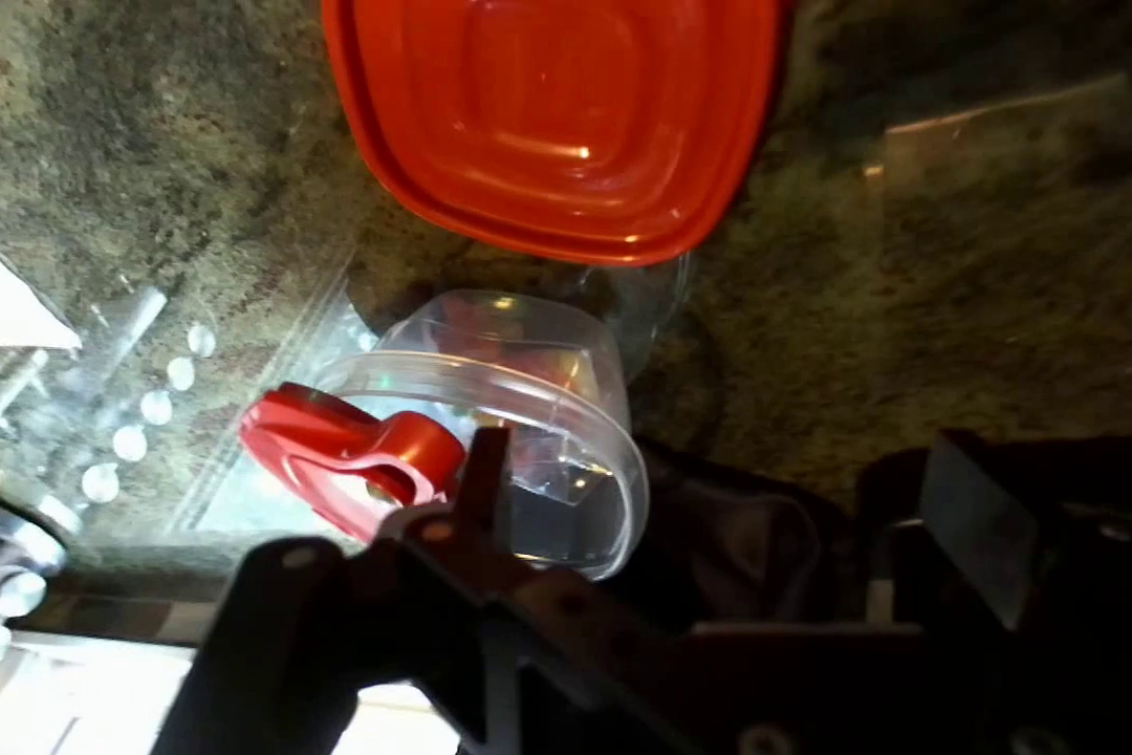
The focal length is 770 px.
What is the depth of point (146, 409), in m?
0.587
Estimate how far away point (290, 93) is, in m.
0.323
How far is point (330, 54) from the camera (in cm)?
29.2
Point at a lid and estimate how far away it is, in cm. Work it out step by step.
Position in the image: (556, 93)
Edge pixels: (352, 133), (760, 133)
Size in the image = 760 - 352 = 408 px
Physical size ≈ 16.1 cm
Depth = focal length × physical size / size in the image = 770 × 16.1 / 408 = 30.4 cm
